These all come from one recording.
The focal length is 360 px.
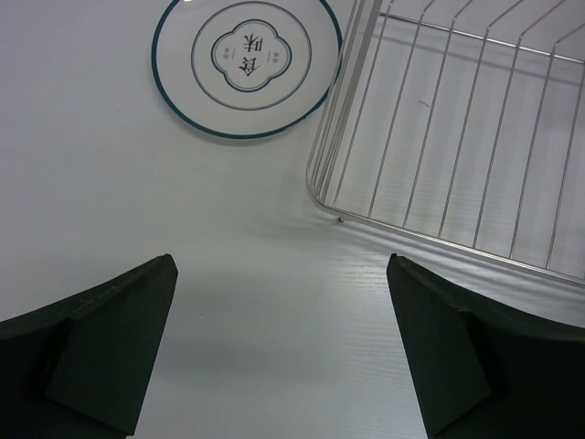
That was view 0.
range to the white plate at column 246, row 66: 347 mm
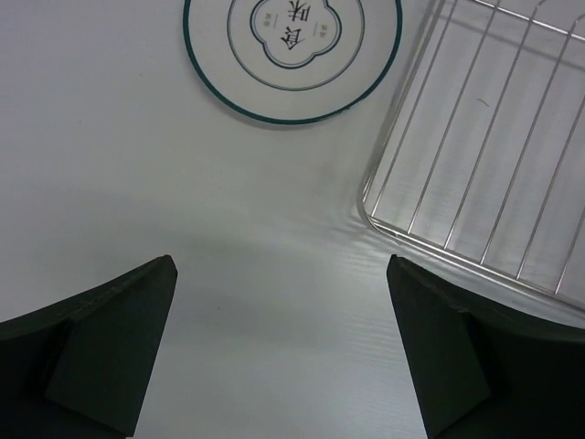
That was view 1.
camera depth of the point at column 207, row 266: 294 mm
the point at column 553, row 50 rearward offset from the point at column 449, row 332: 211 mm
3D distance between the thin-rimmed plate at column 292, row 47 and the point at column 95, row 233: 229 mm
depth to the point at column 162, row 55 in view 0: 352 mm
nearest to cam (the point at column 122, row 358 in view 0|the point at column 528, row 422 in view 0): the point at column 528, row 422 in view 0
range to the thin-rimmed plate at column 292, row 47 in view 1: 305 mm
